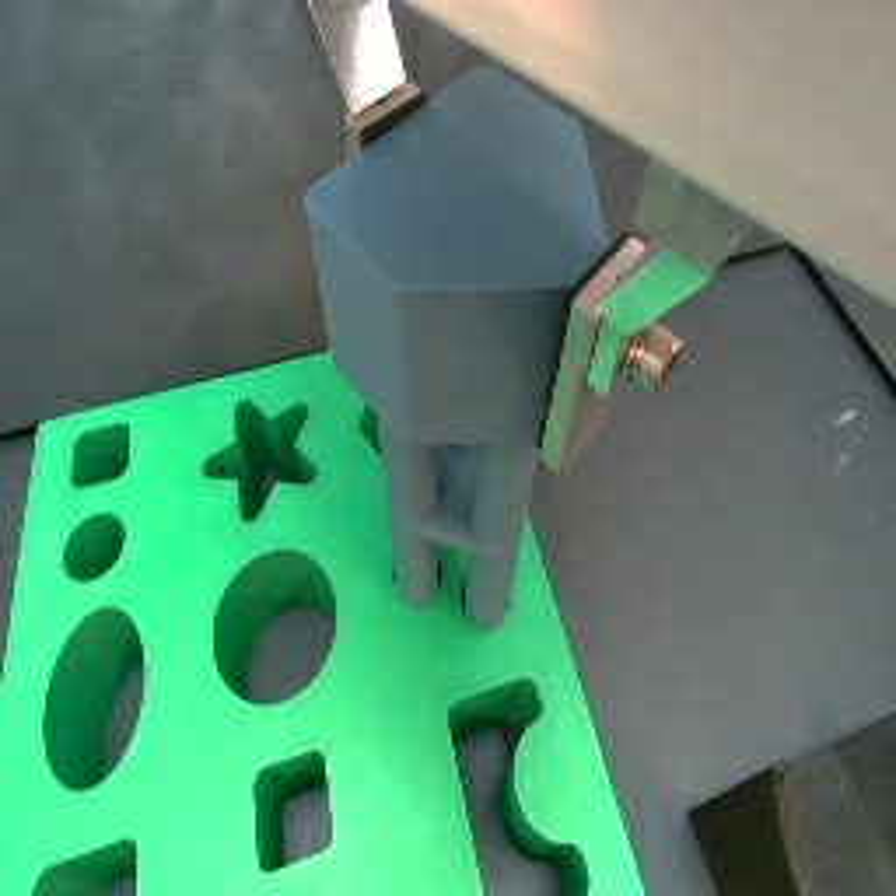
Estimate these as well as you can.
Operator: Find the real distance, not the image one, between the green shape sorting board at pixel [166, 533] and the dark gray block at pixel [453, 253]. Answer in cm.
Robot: approximately 19.5 centimetres
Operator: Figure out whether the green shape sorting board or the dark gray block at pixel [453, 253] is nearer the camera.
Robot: the dark gray block
